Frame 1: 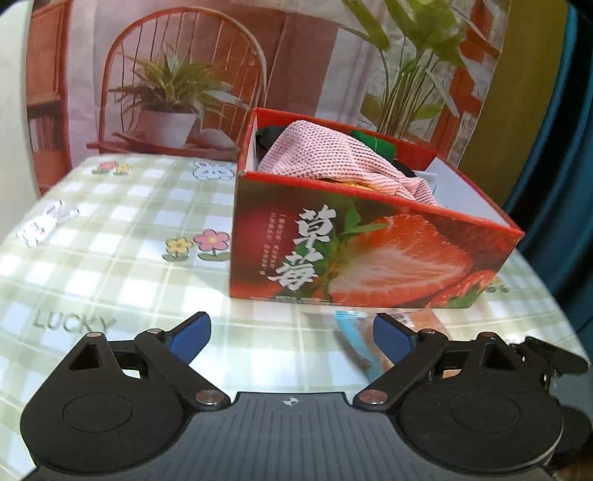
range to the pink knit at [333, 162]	23 cm
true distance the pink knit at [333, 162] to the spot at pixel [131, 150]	58 cm
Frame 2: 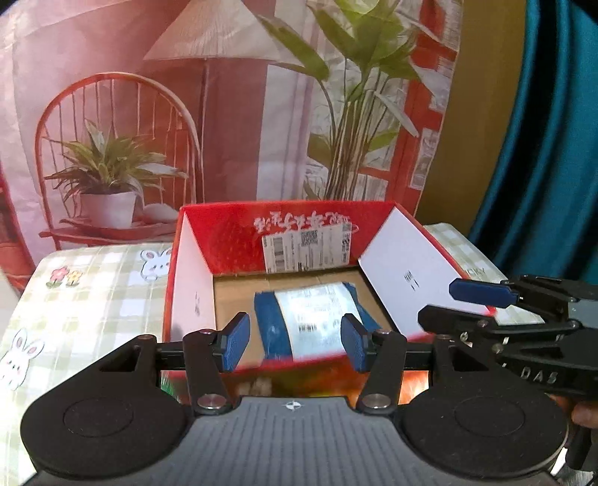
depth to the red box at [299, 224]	37 cm
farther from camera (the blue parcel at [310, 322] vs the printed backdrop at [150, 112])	the printed backdrop
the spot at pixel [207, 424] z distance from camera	5 cm
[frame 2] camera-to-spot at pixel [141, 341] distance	9 cm
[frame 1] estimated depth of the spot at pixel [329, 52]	45 cm
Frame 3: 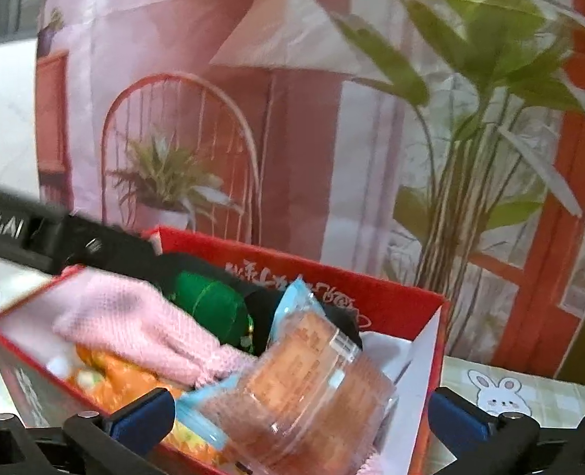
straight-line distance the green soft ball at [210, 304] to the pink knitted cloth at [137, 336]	5 cm
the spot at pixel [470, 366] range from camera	43 cm
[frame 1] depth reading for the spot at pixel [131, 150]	58 cm
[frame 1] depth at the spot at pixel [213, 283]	26 cm
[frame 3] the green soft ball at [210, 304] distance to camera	25 cm
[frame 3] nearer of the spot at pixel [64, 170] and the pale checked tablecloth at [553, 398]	the pale checked tablecloth at [553, 398]
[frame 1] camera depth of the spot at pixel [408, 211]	20 cm
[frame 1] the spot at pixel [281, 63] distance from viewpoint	47 cm
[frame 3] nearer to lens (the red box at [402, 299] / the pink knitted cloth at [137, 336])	the pink knitted cloth
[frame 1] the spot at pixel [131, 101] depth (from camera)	50 cm
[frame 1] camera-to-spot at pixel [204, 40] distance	43 cm
